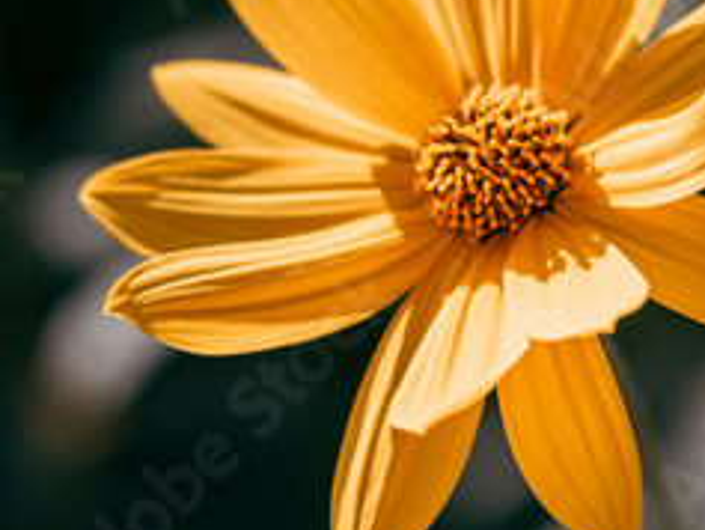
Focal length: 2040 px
* **object width the curved petal at <278, 284>:** 0.01 meters.
* **the yellow flower camera distance:** 0.19 meters.
* **est. length of the curved petal at <278, 284>:** 0.03 meters.
